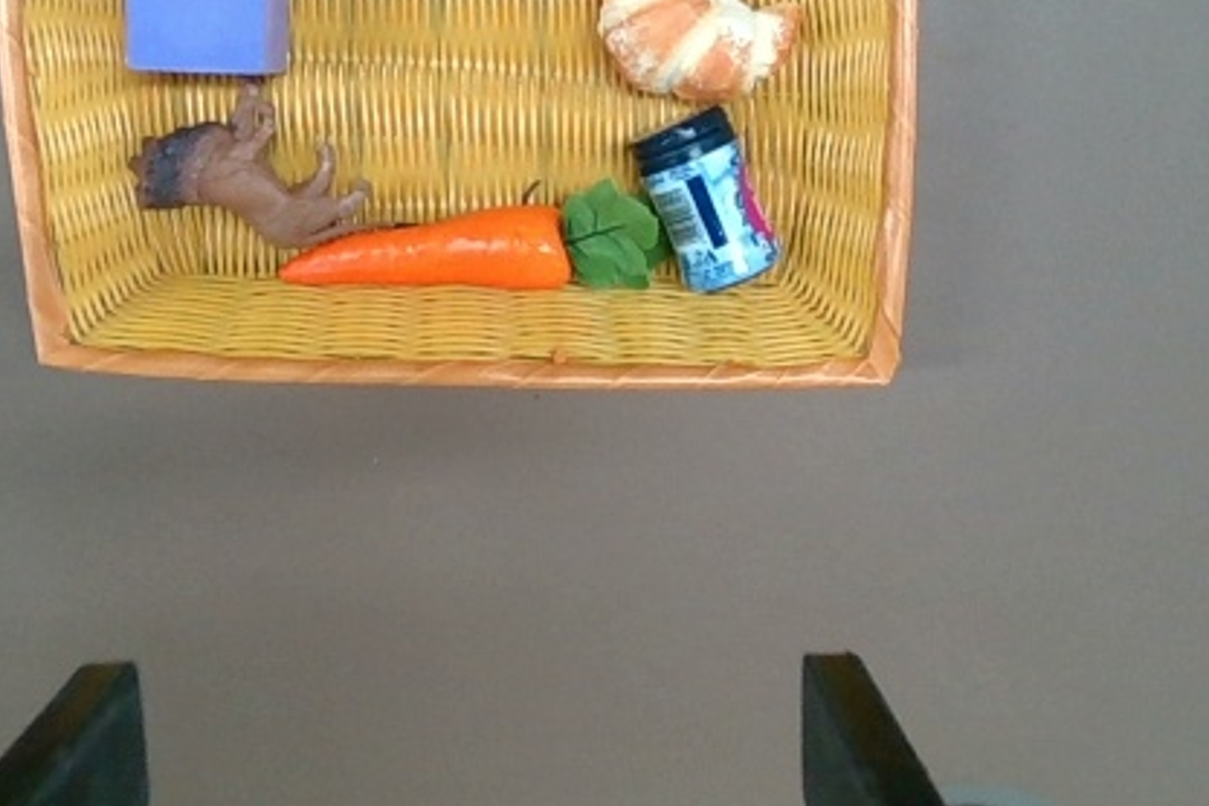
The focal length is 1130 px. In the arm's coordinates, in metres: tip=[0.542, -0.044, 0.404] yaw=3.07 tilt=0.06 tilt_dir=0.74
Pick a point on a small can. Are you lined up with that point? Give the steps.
Small can: at (691, 160)
Spot straight below the gripper: (553, 269)
Gap right in the picture ≈ 0.064 m
Gap up in the picture ≈ 0.050 m
Picture right, in the arm's axes = (cos(yaw), sin(yaw)) = (cos(3.07), sin(3.07)) = (-0.997, 0.072)
Picture up, in the arm's axes = (-sin(yaw), cos(yaw)) = (-0.072, -0.997)
Move = gap right × picture right + gap up × picture up = 0.064 × (-0.997, 0.072) + 0.050 × (-0.072, -0.997) = (-0.067, -0.045) m
Target = tip + move = (0.542, -0.044) + (-0.067, -0.045) = (0.475, -0.089) m
Length of the move = √((-0.067)² + (-0.045)²) = 0.081 m
Lined up (within 0.02 m)? 0.081 ≥ 0.02, so no
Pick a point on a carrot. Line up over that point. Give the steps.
Carrot: at (508, 247)
Spot straight below the gripper: (553, 269)
Gap right in the picture ≈ -0.021 m
Gap up in the picture ≈ 0.011 m
Picture right, in the arm's axes = (cos(yaw), sin(yaw)) = (cos(3.07), sin(3.07)) = (-0.997, 0.072)
Picture up, in the arm's axes = (-sin(yaw), cos(yaw)) = (-0.072, -0.997)
Move = gap right × picture right + gap up × picture up = -0.021 × (-0.997, 0.072) + 0.011 × (-0.072, -0.997) = (0.020, -0.012) m
Target = tip + move = (0.542, -0.044) + (0.020, -0.012) = (0.562, -0.056) m
Length of the move = √(0.020² + (-0.012)²) = 0.023 m
Already lined up (within 0.02 m)? 0.023 ≥ 0.02, so no
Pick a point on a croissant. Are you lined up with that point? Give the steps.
Croissant: at (682, 36)
Spot straight below the gripper: (553, 269)
Gap right in the picture ≈ 0.060 m
Gap up in the picture ≈ 0.106 m
Picture right, in the arm's axes = (cos(yaw), sin(yaw)) = (cos(3.07), sin(3.07)) = (-0.997, 0.072)
Picture up, in the arm's axes = (-sin(yaw), cos(yaw)) = (-0.072, -0.997)
Move = gap right × picture right + gap up × picture up = 0.060 × (-0.997, 0.072) + 0.106 × (-0.072, -0.997) = (-0.067, -0.101) m
Target = tip + move = (0.542, -0.044) + (-0.067, -0.101) = (0.475, -0.145) m
Length of the move = √((-0.067)² + (-0.101)²) = 0.121 m
Lined up (within 0.02 m)? 0.121 ≥ 0.02, so no
